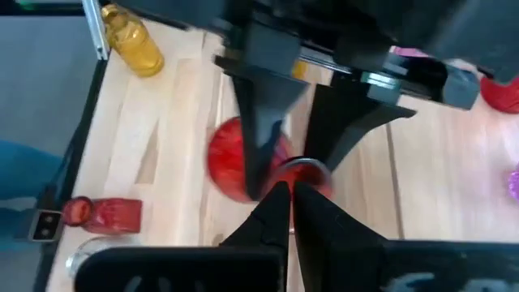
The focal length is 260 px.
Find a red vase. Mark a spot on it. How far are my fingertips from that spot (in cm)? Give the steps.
Where the fingertips would meet: pixel (290, 191), depth ≈ 10.9 cm
Red vase: pixel (107, 216), depth ≈ 34.5 cm
Ahead = object depth - fingertip depth = 34.5 - 10.9 = 23.6 cm
Right of the fingertips ≈ -21.8 cm
Down from the fingertips ≈ 7.4 cm
Total distance = √(ahead² + right² + down²) = √(23.6² + (-21.8)² + 7.4²) = 33.0 cm
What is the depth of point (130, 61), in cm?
45.3
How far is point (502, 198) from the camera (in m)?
0.265
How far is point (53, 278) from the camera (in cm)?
39.1
